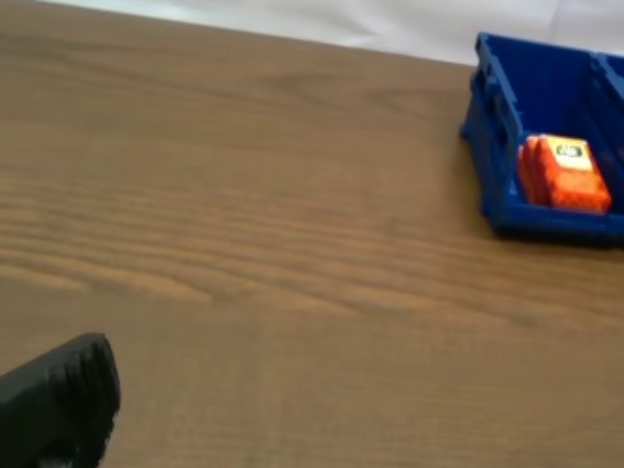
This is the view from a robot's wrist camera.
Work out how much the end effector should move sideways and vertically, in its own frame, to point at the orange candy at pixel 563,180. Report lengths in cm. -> right 8.8 / down 11.5
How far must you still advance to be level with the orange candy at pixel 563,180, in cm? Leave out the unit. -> 27.5
